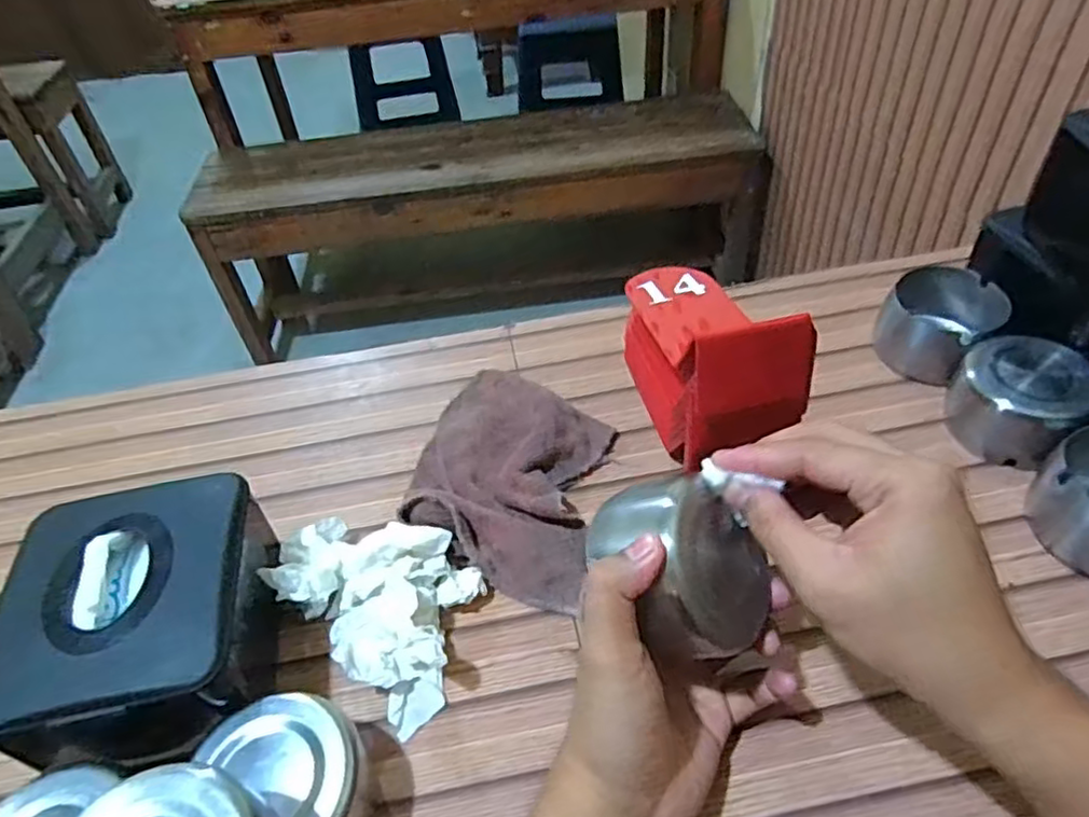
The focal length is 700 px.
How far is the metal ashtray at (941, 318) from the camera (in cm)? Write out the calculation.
Opposite edges: (979, 275), (887, 367)
Real size ≈ 9.8 cm
Size in the image = √((979 − 887)² + (367 − 275)²) = 130 px
Depth = focal length × real size ÷ size in the image = 700 × 9.8 ÷ 130 = 52.8 cm
